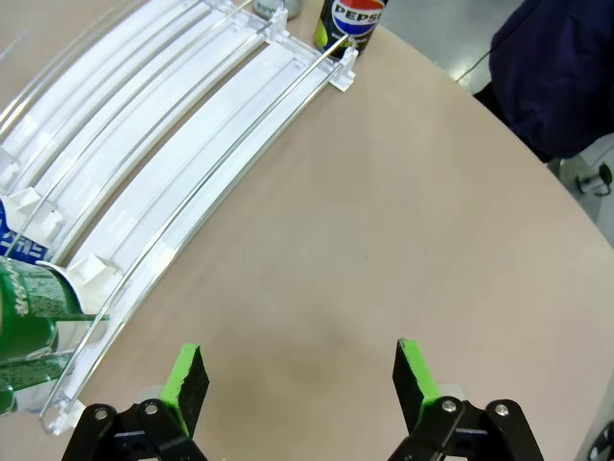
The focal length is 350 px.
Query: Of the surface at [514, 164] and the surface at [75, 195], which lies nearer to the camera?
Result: surface at [75, 195]
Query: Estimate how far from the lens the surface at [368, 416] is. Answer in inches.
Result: 9.6
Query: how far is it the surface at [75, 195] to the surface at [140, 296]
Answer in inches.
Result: 3.9
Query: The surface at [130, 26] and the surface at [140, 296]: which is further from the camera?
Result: surface at [130, 26]
